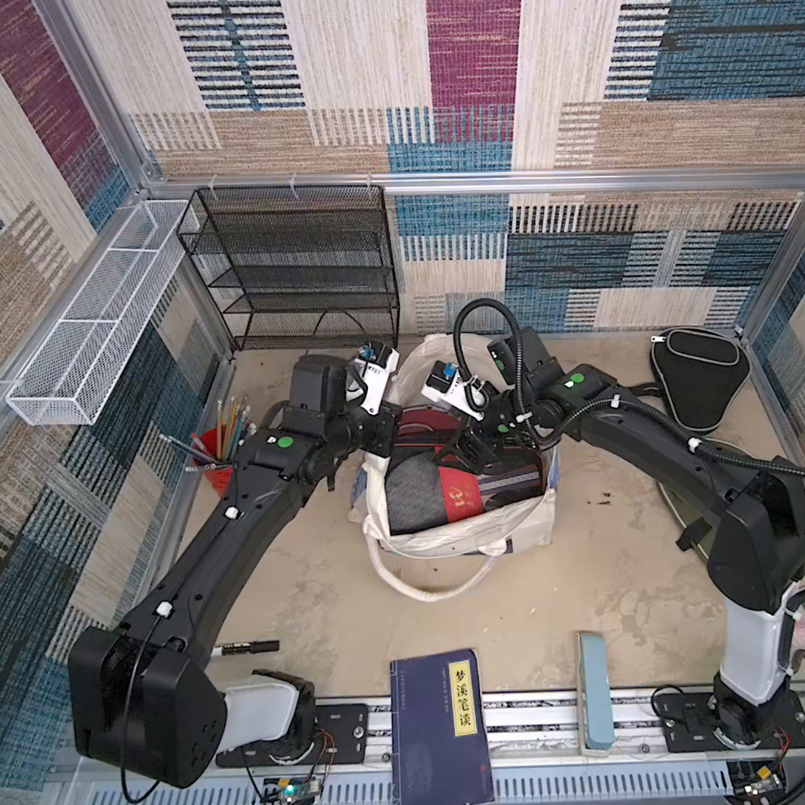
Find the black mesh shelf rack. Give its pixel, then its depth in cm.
(273, 264), 111.5 cm
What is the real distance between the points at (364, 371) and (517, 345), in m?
0.198
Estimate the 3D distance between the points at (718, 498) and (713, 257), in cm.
78.0
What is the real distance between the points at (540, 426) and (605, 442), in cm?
8.3
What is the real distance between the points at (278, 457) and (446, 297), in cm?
70.4
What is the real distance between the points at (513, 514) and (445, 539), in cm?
9.7
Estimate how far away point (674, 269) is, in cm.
114.5
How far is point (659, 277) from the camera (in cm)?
116.2
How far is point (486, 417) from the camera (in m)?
0.739
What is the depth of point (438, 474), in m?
0.862
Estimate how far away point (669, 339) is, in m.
1.163
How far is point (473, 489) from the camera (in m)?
0.866
